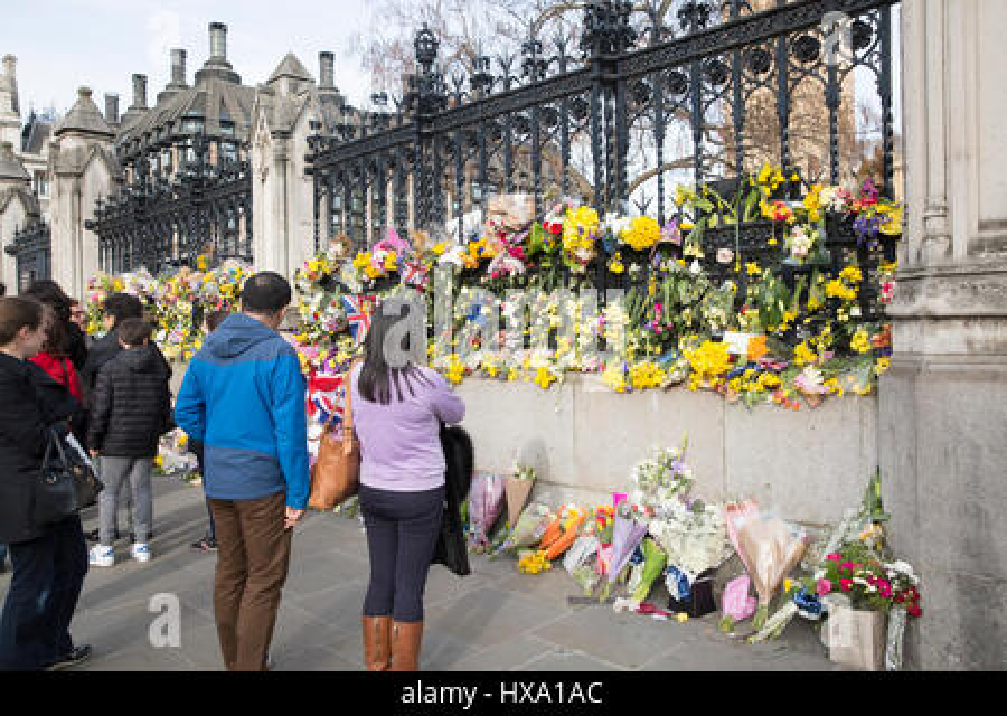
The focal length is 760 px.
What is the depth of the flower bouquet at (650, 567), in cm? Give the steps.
Edges: (652, 537), (635, 607)
Real size ~ 42.0 cm
Size in the image = sqrt((652 - 635)**2 + (607 - 537)**2) = 72 px
Distance = focal length * real size / size in the image = 760 * 42.0 / 72 = 443.3 cm
